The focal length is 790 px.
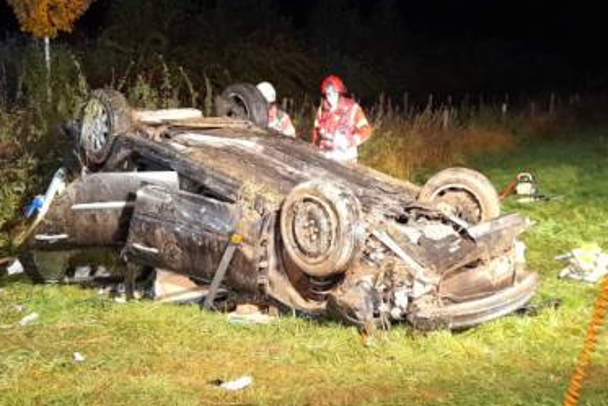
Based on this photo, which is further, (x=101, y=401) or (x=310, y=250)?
(x=310, y=250)

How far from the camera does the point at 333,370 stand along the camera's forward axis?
4.82m

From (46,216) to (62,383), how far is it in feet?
7.37

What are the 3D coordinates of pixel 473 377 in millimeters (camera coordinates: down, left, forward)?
(1071, -1042, 4794)

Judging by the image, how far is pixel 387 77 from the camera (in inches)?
1003

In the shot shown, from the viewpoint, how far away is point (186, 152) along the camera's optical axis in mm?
6222

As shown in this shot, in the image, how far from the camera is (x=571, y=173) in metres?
12.7

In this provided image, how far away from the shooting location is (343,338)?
17.4ft

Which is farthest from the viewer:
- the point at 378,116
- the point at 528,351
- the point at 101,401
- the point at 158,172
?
the point at 378,116

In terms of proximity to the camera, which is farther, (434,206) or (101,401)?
(434,206)

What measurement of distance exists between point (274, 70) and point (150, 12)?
3357 mm

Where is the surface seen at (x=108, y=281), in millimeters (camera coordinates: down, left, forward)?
(673, 1676, 6822)

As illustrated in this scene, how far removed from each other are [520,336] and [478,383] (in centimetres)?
96

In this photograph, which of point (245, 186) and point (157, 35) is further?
point (157, 35)

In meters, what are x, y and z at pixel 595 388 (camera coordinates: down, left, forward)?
(1.11, -1.74, 4.64)

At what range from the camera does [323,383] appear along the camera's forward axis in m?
4.64

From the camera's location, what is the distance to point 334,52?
24084mm

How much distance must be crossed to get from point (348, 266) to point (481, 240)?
974 mm

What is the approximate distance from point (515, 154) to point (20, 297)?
12.1 metres

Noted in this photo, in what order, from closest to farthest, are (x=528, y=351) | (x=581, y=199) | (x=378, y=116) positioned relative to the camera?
(x=528, y=351) < (x=581, y=199) < (x=378, y=116)

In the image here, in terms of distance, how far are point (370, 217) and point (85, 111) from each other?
287 centimetres

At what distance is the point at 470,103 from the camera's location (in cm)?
2379

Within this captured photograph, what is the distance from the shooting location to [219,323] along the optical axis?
221 inches
